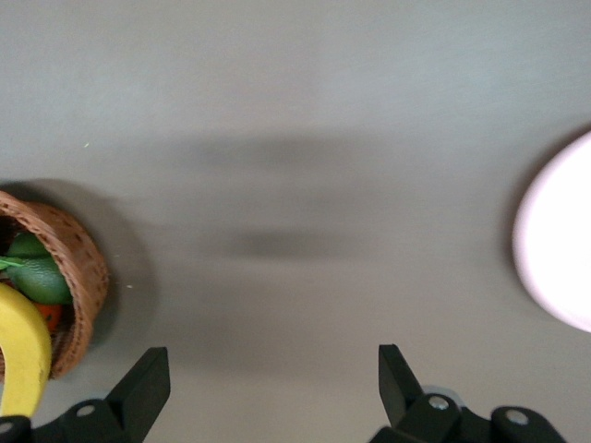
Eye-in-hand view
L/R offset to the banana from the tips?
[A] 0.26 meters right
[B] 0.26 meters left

[B]

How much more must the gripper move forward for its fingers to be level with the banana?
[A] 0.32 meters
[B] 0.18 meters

[B]

